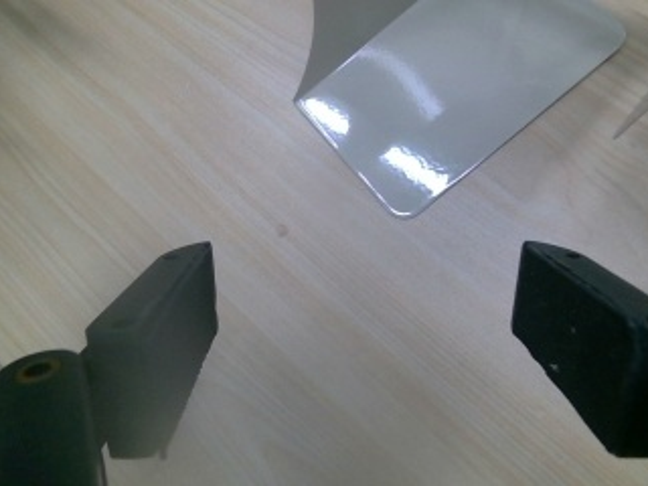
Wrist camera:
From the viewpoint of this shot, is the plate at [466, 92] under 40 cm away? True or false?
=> True.
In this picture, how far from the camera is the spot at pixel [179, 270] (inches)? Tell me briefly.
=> The spot at pixel [179, 270] appears at a camera distance of 3.3 in.
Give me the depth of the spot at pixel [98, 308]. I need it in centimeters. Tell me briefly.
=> The estimated depth of the spot at pixel [98, 308] from the camera is 22.7 cm.
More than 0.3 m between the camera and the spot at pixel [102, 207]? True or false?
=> False.
